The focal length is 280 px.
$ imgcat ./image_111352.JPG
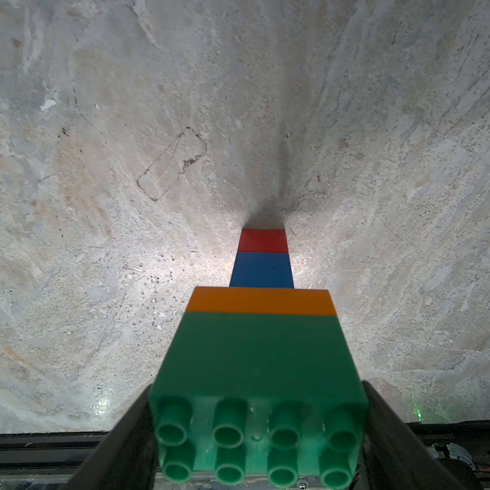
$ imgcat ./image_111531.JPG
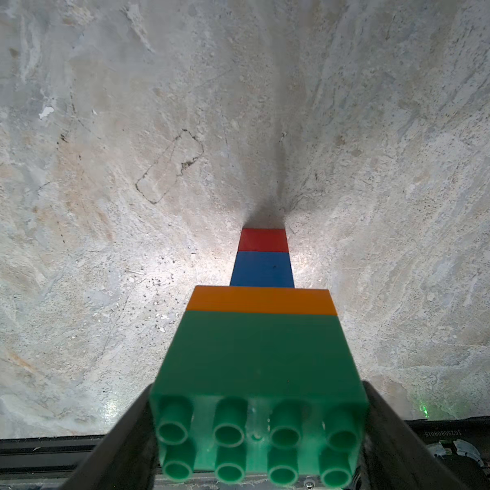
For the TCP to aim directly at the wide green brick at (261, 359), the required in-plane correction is 0.1in to the right and 0.7in up.
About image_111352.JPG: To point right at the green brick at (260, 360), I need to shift 0.1in to the right and 0.7in up.
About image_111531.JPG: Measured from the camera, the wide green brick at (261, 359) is 3.5in away.
